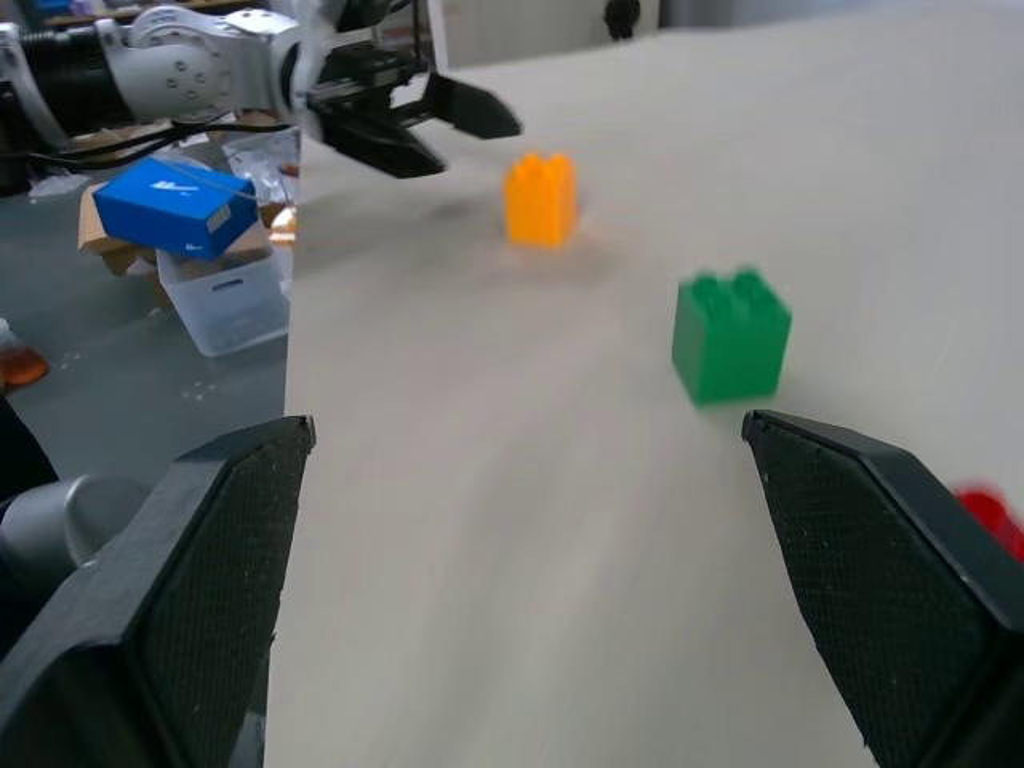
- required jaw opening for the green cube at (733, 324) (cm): 4.4
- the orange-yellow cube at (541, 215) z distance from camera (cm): 34.3
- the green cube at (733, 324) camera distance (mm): 221
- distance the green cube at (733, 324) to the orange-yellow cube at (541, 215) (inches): 6.0
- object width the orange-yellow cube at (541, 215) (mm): 38
